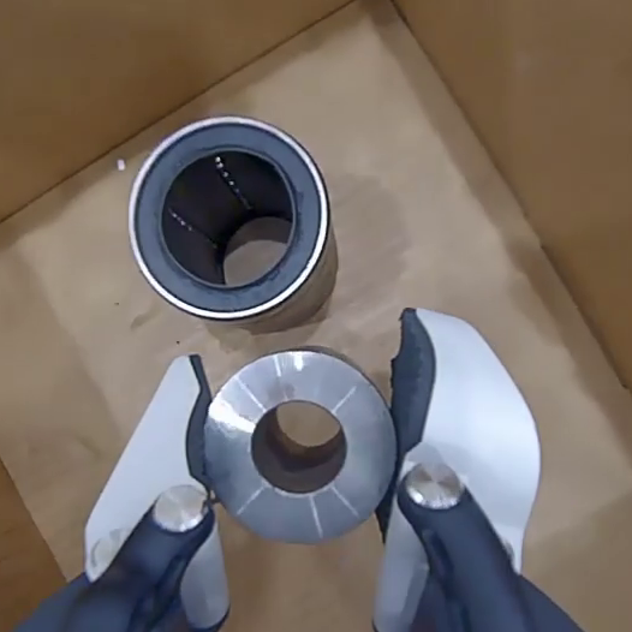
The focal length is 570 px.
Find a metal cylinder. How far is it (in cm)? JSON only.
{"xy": [230, 227], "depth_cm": 19.5}
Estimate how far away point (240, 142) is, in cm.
14.2
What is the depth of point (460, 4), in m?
0.163
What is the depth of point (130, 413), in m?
0.215
